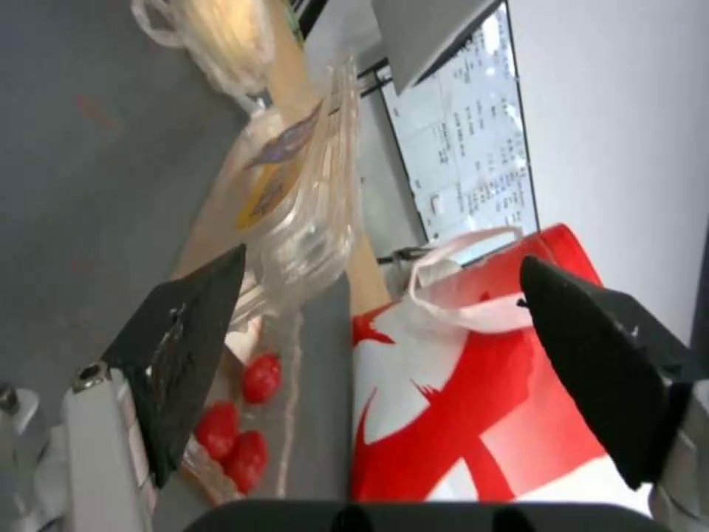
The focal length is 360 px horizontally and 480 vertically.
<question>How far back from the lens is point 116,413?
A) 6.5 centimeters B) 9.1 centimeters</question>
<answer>A)</answer>
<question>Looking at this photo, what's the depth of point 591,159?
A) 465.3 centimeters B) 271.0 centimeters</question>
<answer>B)</answer>
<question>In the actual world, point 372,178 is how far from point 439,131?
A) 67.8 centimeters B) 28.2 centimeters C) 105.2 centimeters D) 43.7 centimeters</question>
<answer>A)</answer>
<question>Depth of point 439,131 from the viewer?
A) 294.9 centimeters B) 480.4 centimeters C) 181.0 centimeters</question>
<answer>A)</answer>
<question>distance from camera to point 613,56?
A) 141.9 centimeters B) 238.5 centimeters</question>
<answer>B)</answer>
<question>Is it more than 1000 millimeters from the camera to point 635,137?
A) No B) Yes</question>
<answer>B)</answer>
